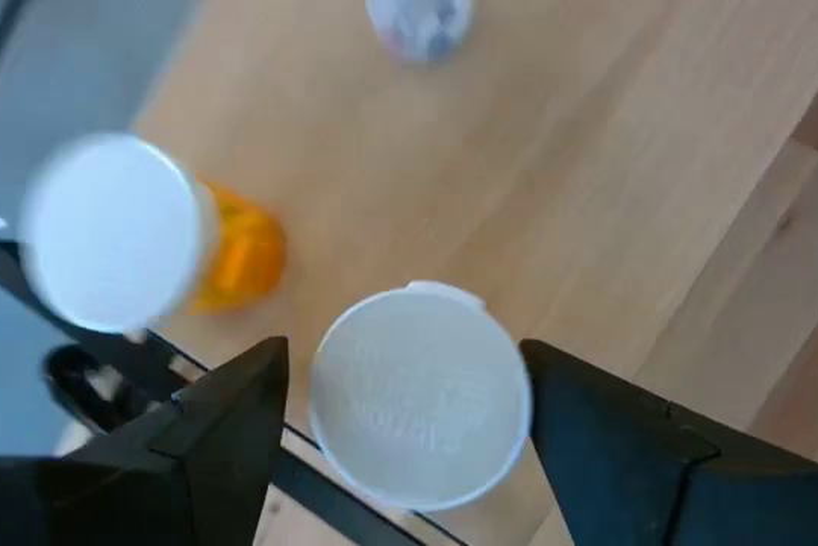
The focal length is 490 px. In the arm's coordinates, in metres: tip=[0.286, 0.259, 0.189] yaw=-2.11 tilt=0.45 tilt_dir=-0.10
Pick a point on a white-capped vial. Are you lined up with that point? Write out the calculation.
White-capped vial: at (421, 396)
Going straight down, the gripper lands at: (413, 362)
Error right in the picture ≈ 0.003 m
Error up in the picture ≈ -0.004 m
Picture right, in the arm's axes = (cos(yaw), sin(yaw)) = (cos(-2.11), sin(-2.11)) = (-0.513, -0.858)
Picture up, in the arm's axes = (-sin(yaw), cos(yaw)) = (0.858, -0.513)
Move = error right × picture right + error up × picture up = 0.003 × (-0.513, -0.858) + (-0.004) × (0.858, -0.513) = (-0.005, -0.001) m
Target = tip + move = (0.286, 0.259) + (-0.005, -0.001) = (0.281, 0.258) m
Distance to move = √((-0.005)² + (-0.001)²) = 0.005 m
Lined up (within 0.02 m)? 0.005 < 0.02, so yes
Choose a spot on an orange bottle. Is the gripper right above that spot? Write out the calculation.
Orange bottle: at (146, 234)
Going straight down, the gripper lands at: (413, 362)
Error right in the picture ≈ -0.057 m
Error up in the picture ≈ 0.029 m
Picture right, in the arm's axes = (cos(yaw), sin(yaw)) = (cos(-2.11), sin(-2.11)) = (-0.513, -0.858)
Picture up, in the arm's axes = (-sin(yaw), cos(yaw)) = (0.858, -0.513)
Move = error right × picture right + error up × picture up = -0.057 × (-0.513, -0.858) + 0.029 × (0.858, -0.513) = (0.054, 0.034) m
Target = tip + move = (0.286, 0.259) + (0.054, 0.034) = (0.340, 0.293) m
Distance to move = √(0.054² + 0.034²) = 0.064 m
Lined up (within 0.02 m)? 0.064 ≥ 0.02, so no
